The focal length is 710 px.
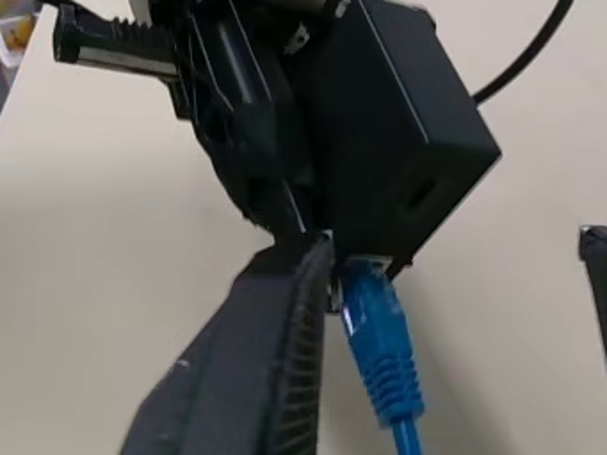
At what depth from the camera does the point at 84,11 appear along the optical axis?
0.651ft

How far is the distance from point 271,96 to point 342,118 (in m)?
0.02

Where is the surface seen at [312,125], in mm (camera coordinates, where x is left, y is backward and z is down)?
(-2, -154, -23)

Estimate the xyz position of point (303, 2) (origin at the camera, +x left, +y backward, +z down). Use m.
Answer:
(0.000, -0.176, -0.057)

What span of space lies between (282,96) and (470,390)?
0.16m

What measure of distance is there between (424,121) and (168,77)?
0.10m

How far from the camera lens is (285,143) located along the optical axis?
14.9 centimetres

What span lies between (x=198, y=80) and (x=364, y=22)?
5.2cm

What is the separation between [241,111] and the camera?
15.6 cm

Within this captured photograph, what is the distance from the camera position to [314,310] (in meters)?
0.08

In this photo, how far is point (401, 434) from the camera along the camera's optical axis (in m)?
0.14

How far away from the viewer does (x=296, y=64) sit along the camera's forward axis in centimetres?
16.9

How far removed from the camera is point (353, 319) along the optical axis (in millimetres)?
150

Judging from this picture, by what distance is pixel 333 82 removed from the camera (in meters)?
0.15

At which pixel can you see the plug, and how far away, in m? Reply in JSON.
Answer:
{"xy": [372, 324], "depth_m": 0.145}
